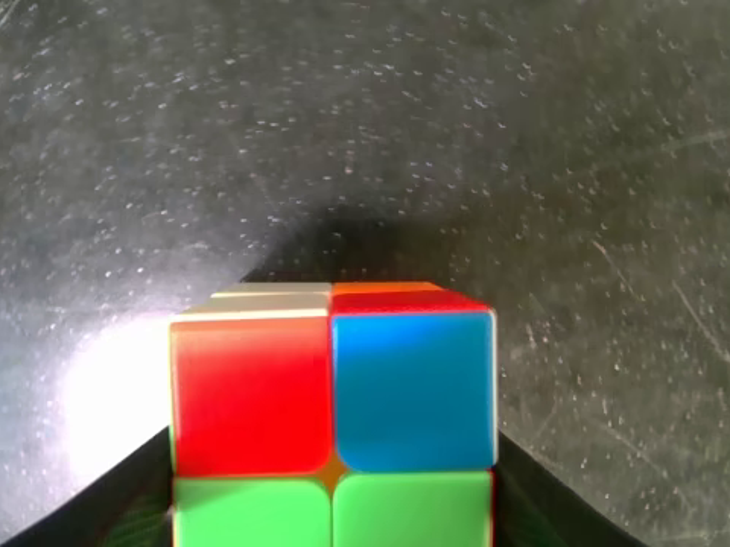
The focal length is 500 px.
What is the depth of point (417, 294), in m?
0.11
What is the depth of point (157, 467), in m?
0.08
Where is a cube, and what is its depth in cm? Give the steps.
Pixel: (414, 344)
Edge pixels: (335, 381), (495, 381)
Apparent size = 495 - 335 = 160 px
Actual size ≈ 2.6 cm
Distance = focal length * actual size / apparent size = 500 * 2.6 / 160 = 8.1 cm
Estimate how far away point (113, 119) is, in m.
0.13
